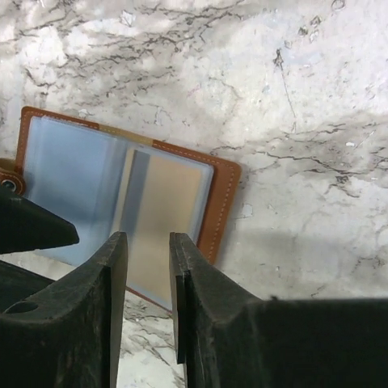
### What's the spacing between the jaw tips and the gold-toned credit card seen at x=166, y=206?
6.7cm in a straight line.

